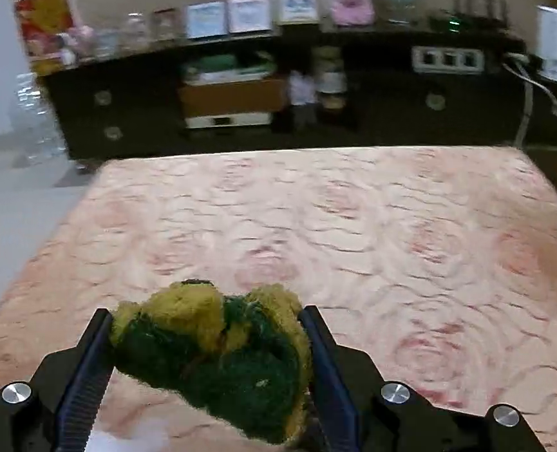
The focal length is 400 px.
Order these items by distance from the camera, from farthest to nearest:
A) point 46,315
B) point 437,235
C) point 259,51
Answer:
point 259,51 → point 437,235 → point 46,315

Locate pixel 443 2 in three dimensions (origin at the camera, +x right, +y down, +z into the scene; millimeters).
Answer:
(722, -898, 1355)

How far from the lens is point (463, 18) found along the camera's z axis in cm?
114.0

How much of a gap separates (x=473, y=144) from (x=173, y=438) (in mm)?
1271

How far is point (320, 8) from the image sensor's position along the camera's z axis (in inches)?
45.11

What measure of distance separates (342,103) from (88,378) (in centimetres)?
144.9

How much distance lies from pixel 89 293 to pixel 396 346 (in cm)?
28.2

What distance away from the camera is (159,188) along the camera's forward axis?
0.505 metres

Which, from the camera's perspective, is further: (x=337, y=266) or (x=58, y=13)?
(x=58, y=13)

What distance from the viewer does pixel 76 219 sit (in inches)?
18.18

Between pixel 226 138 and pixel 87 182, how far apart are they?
574 mm

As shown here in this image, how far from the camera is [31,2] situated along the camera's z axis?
1.382 metres

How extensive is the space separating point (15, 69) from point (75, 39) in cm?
72.5

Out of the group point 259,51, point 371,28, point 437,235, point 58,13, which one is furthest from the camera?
point 58,13

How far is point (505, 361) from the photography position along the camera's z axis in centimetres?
26.0

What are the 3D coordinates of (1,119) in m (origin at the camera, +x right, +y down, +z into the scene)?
(-1.546, -0.618, 1.799)

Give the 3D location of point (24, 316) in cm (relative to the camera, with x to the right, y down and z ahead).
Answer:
(-24.5, 9.2, 32.6)

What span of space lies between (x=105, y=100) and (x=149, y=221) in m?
1.034

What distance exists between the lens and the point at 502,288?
320mm

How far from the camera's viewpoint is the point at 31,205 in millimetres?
1309

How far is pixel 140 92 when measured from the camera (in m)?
1.257

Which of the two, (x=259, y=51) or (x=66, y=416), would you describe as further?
(x=259, y=51)

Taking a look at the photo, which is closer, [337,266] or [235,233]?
[337,266]
